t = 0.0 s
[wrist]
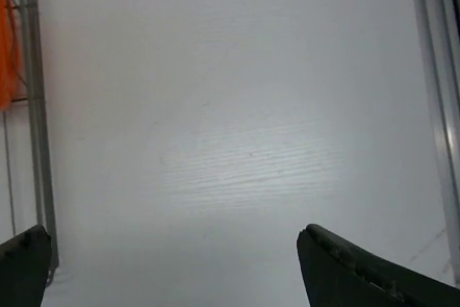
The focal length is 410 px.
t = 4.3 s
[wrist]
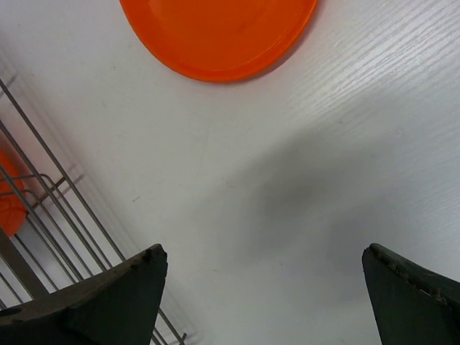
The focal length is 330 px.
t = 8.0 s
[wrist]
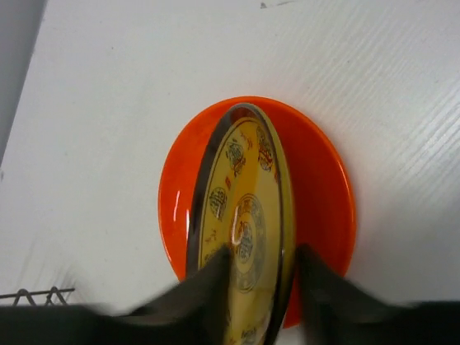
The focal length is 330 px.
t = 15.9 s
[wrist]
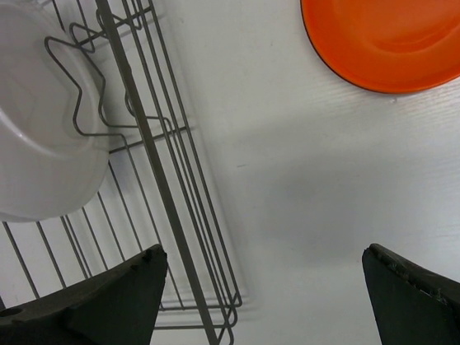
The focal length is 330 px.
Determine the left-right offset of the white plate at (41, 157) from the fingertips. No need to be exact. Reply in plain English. The horizontal offset in the image from the tool tip to the white plate at (41, 157) is 16 cm to the left.
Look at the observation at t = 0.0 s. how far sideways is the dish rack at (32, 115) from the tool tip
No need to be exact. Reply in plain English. Laterally, the dish rack at (32, 115) lies away from the gripper tips by 16 cm to the left.
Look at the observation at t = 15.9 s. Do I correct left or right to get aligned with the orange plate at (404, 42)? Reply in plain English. The lateral correction needed for the orange plate at (404, 42) is to the right.
